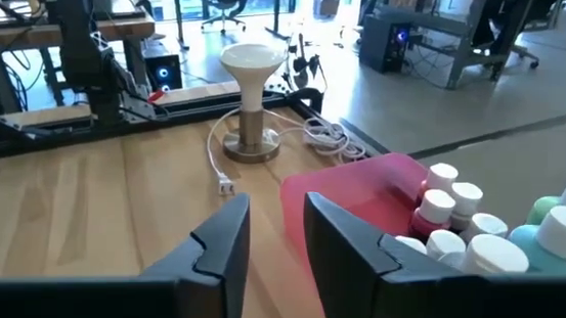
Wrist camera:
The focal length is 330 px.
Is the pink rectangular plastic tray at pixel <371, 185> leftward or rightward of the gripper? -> Right.
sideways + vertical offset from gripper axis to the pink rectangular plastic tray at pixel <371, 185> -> 0.148 m to the right and 0.143 m down.
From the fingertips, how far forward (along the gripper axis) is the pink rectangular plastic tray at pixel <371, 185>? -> 0.307 m.
